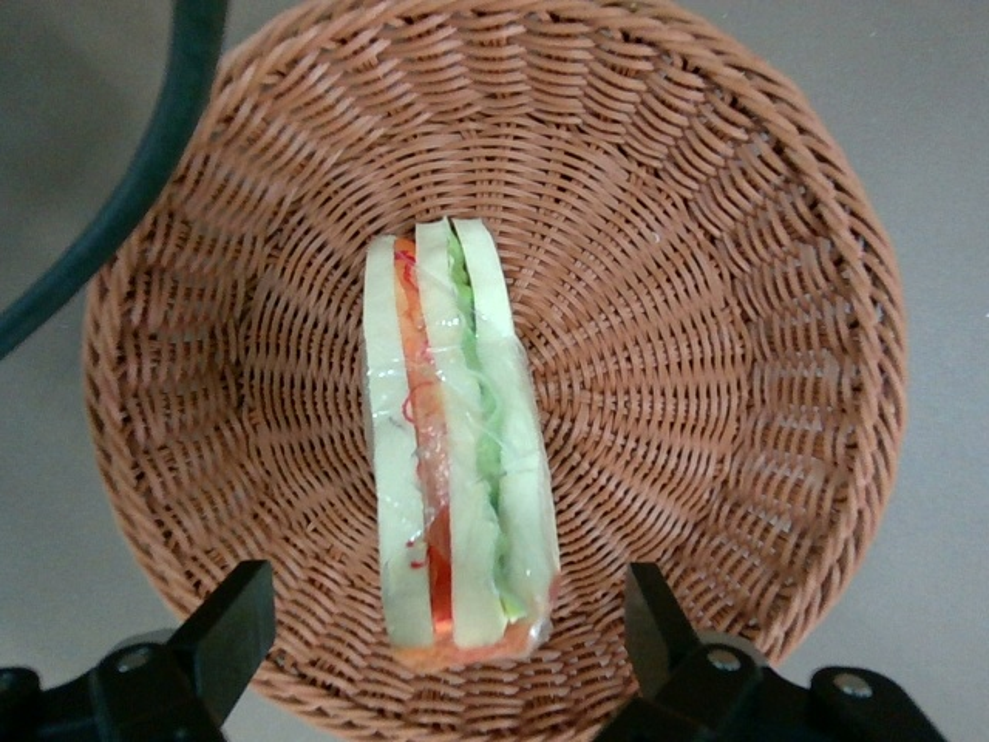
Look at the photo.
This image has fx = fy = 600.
### Which way should the gripper move sideways to line up with the basket at x=740, y=309, left or right?
Right

### Reply with right or left: which side of the basket at x=740, y=309 is the wrapped sandwich at x=455, y=481 on in the image?
Left

### Against the basket at x=740, y=309 as a reference, what is the depth of the wrapped sandwich at x=455, y=481 relative to the camera? Answer farther or closer.
Closer

### Considering only the image's vertical axis, to reach the basket at x=740, y=309, which way does the wrapped sandwich at x=455, y=481 need to move?
Up

